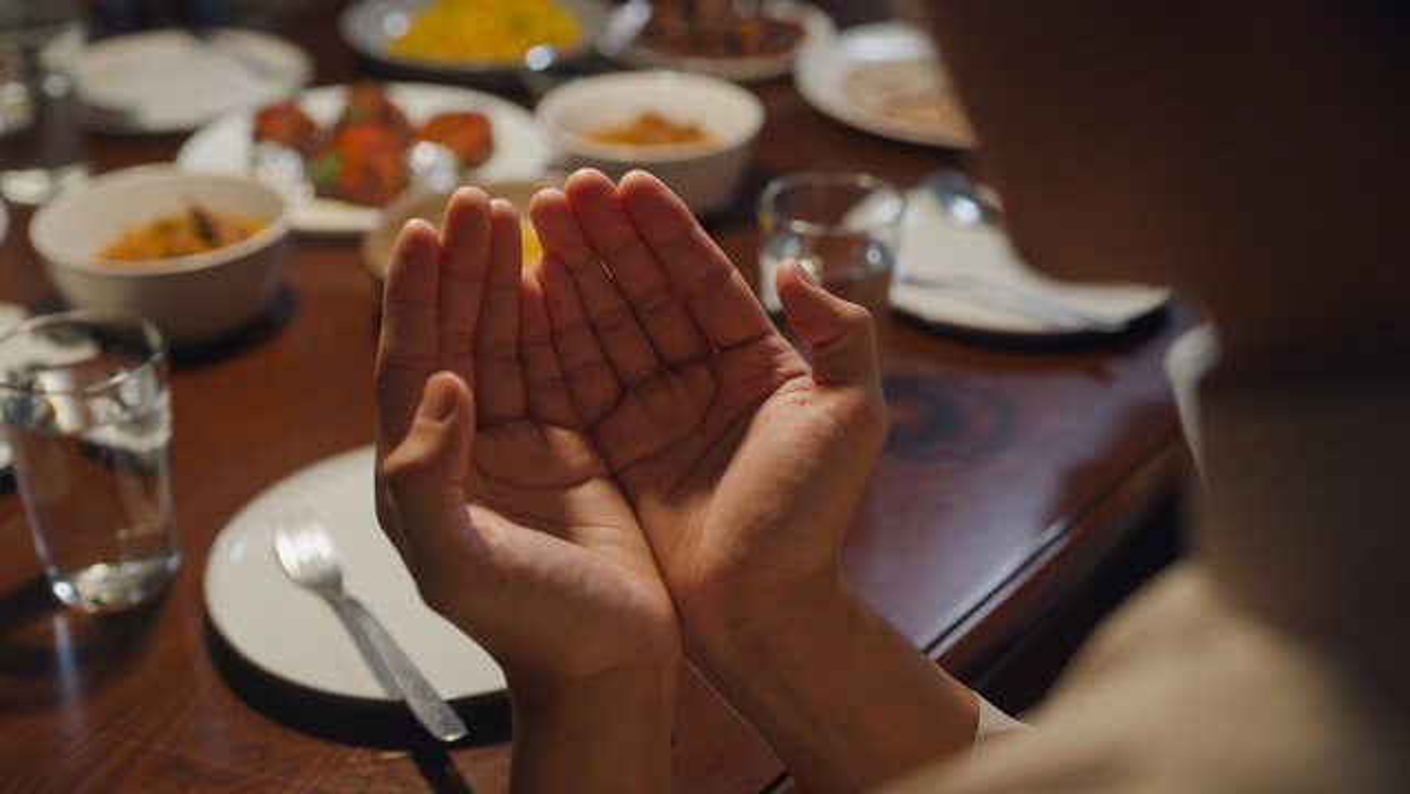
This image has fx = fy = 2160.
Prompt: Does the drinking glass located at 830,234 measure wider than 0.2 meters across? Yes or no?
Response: No.

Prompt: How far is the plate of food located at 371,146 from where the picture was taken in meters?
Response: About 1.41 meters from the camera.

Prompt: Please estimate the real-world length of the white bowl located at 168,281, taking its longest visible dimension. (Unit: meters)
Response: Maybe 0.15 meters.

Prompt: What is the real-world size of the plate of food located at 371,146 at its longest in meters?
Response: It comes to about 0.25 meters.

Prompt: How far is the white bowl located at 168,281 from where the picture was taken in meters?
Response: I'd estimate 1.20 meters.

